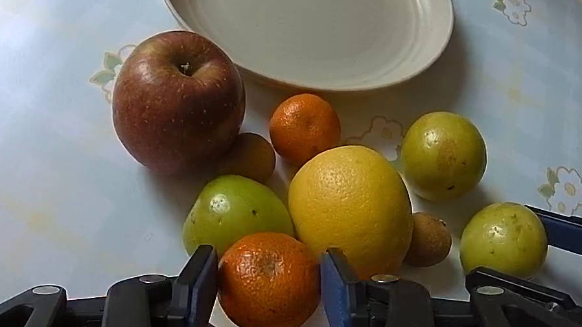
narrower than 4 centimetres, the red apple at 179,100? (Y/N)

N

What's the 3D distance the red apple at 179,100 to the yellow citrus at 345,200 in cm?

8.1

